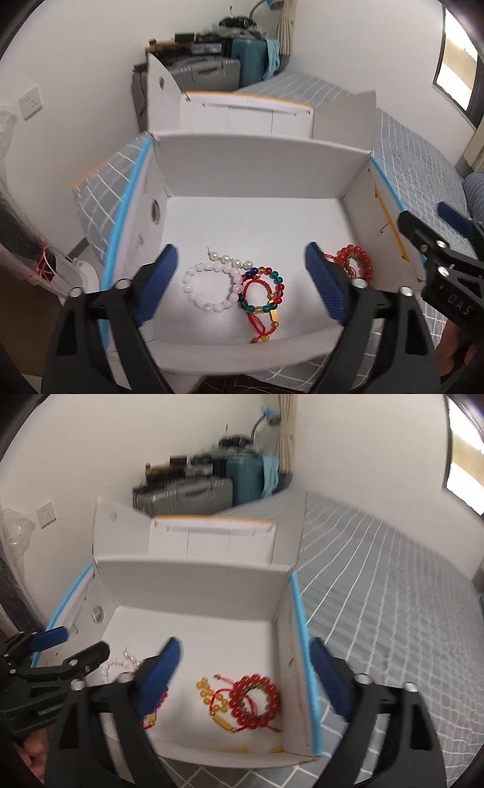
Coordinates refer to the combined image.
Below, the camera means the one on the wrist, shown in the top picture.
Could you estimate how far the white cardboard box at 260,157 is from the camera (m)? A rough figure will do. Use a full sentence.
From where the picture was taken, the white cardboard box at 260,157 is about 0.25 metres away.
Could you estimate how far the pearl earring at 231,259 is from the camera (m)? A rough figure will do. Use a full sentence.
From where the picture was taken, the pearl earring at 231,259 is about 0.24 metres away.
Could you estimate how far the surface at 284,223 is from the camera (m)? A rough figure will do. Use a full sentence.
From where the picture was taken, the surface at 284,223 is about 0.29 metres away.
Could you estimate how far the surface at 258,59 is from the camera (m)? A rough figure will do. Use a full sentence.
From where the picture was taken, the surface at 258,59 is about 0.77 metres away.
Could you estimate how far the surface at 336,238 is from the camera (m)? A rough figure will do. Use a full sentence.
From where the picture was taken, the surface at 336,238 is about 0.28 metres away.
